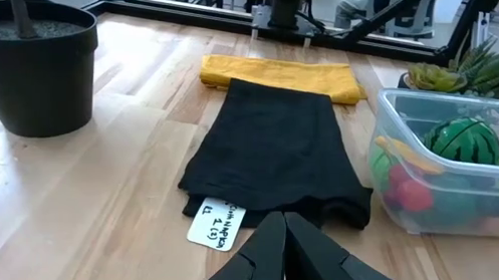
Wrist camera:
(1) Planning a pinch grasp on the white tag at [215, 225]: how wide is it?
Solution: 36 mm
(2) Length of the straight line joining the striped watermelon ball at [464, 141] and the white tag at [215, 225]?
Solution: 224 mm
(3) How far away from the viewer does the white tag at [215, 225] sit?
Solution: 254 mm
